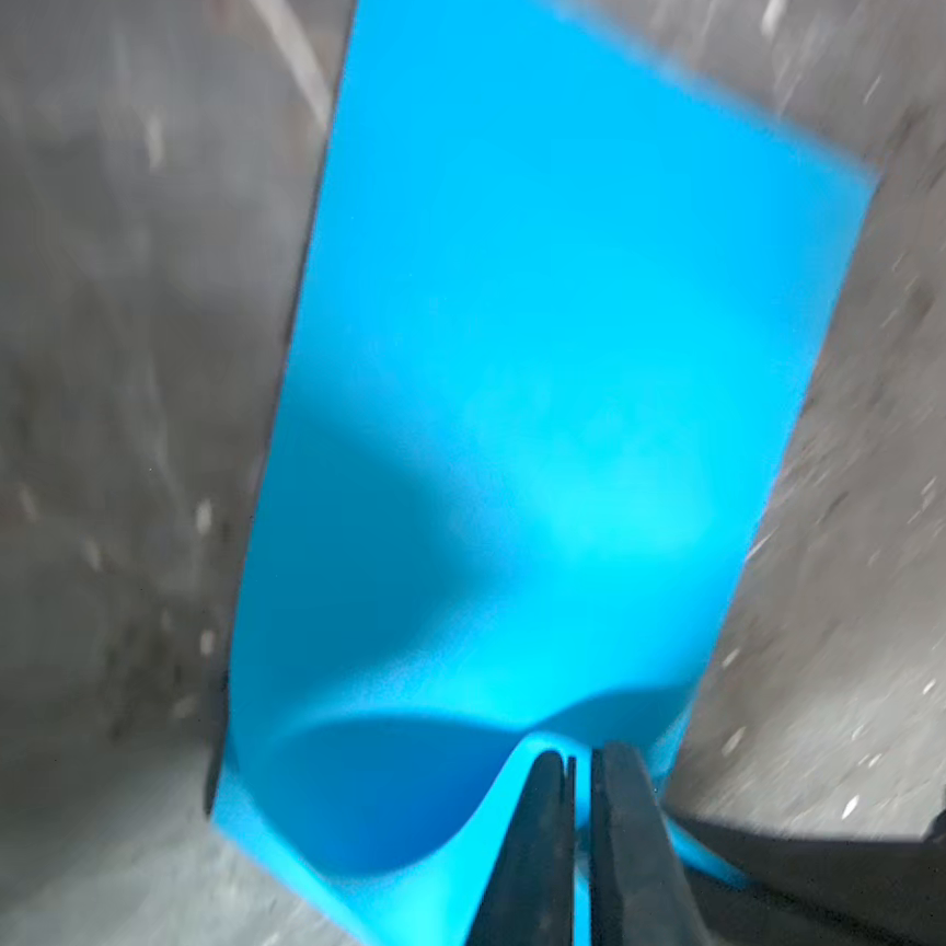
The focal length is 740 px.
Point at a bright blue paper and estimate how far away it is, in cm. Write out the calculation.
Pixel: (583, 240)
Edges: (338, 920), (627, 43)
Span in pixels = √((627 - 338)² + (920 - 43)²) = 923 px
Real span ≈ 12.5 cm
Distance = focal length · real span / span in pixels = 740 · 12.5 / 923 = 10.0 cm
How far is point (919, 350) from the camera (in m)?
0.192
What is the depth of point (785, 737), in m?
0.203
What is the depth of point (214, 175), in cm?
7.1
